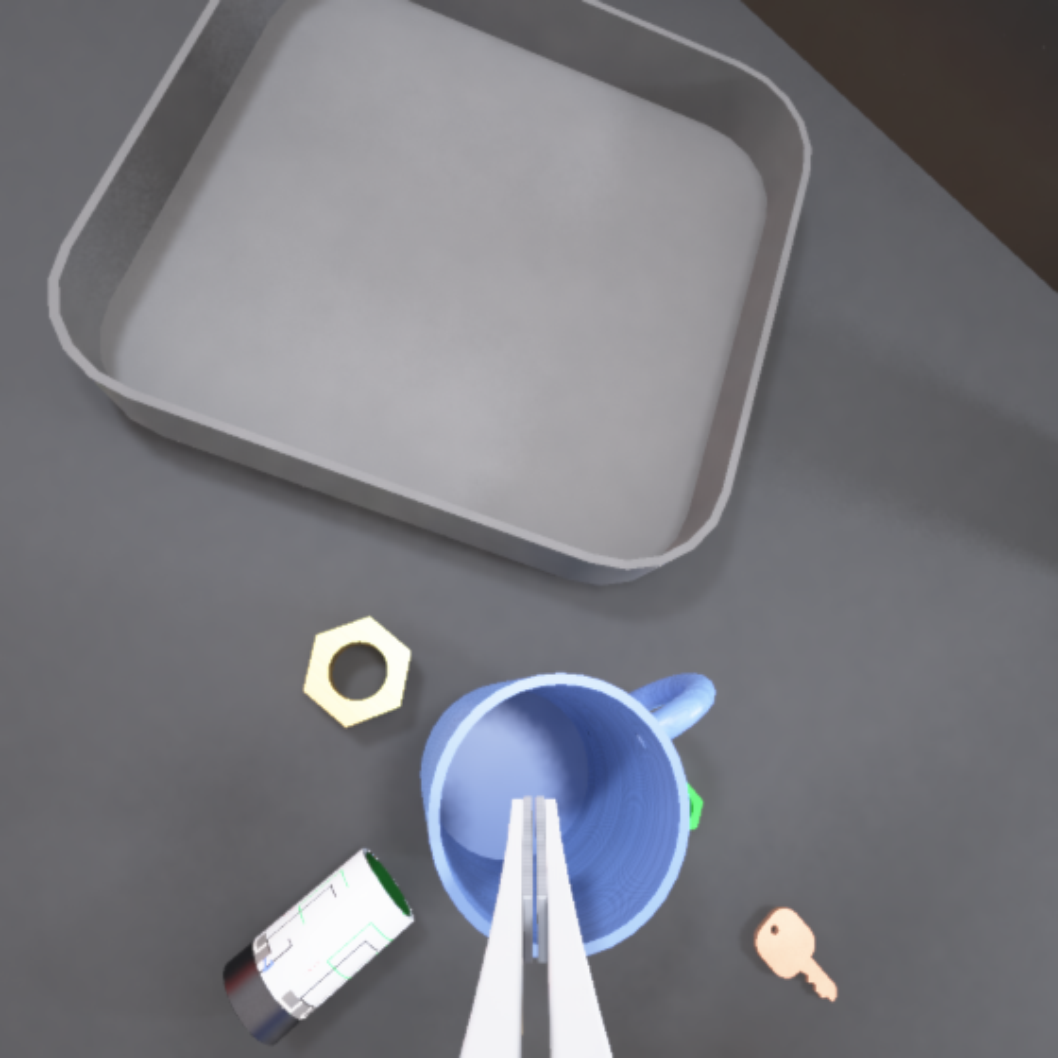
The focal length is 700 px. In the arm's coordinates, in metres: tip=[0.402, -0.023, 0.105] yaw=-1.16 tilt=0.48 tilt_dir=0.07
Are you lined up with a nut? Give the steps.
Nut: at (325, 669)
Where the gripper would land: (486, 777)
Offset right in the picture ~ -0.066 m
Offset up in the picture ~ 0.045 m
Picture right, in the arm's axes = (cos(yaw), sin(yaw)) = (cos(-1.16), sin(-1.16)) = (0.399, -0.917)
Picture up, in the arm's axes = (-sin(yaw), cos(yaw)) = (0.917, 0.399)
Move = offset right * picture right + offset up * picture up = -0.066 * (0.399, -0.917) + 0.045 * (0.917, 0.399) = (0.015, 0.078) m
Target = tip + move = (0.402, -0.023) + (0.015, 0.078) = (0.417, 0.055) m
Distance to move = sqrt(0.015**2 + 0.078**2) = 0.079 m
Lined up (within 0.02 m)? 0.079 >= 0.02, so no
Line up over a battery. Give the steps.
Battery: at (314, 947)
Where the gripper would land: (486, 777)
Offset right in the picture ~ -0.064 m
Offset up in the picture ~ -0.052 m
Picture right, in the arm's axes = (cos(yaw), sin(yaw)) = (cos(-1.16), sin(-1.16)) = (0.399, -0.917)
Picture up, in the arm's axes = (-sin(yaw), cos(yaw)) = (0.917, 0.399)
Move = offset right * picture right + offset up * picture up = -0.064 * (0.399, -0.917) + (-0.052) * (0.917, 0.399) = (-0.073, 0.038) m
Target = tip + move = (0.402, -0.023) + (-0.073, 0.038) = (0.329, 0.015) m
Distance to move = sqrt((-0.073)**2 + 0.038**2) = 0.082 m
Already lined up (within 0.02 m)? 0.082 >= 0.02, so no
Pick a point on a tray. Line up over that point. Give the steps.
Tray: at (450, 267)
Where the gripper would land: (486, 777)
Offset right in the picture ~ -0.018 m
Offset up in the picture ~ 0.246 m
Picture right, in the arm's axes = (cos(yaw), sin(yaw)) = (cos(-1.16), sin(-1.16)) = (0.399, -0.917)
Picture up, in the arm's axes = (-sin(yaw), cos(yaw)) = (0.917, 0.399)
Move = offset right * picture right + offset up * picture up = -0.018 * (0.399, -0.917) + 0.246 * (0.917, 0.399) = (0.218, 0.115) m
Target = tip + move = (0.402, -0.023) + (0.218, 0.115) = (0.620, 0.092) m
Distance to move = sqrt(0.218**2 + 0.115**2) = 0.246 m
Already lined up (within 0.02 m)? 0.246 >= 0.02, so no
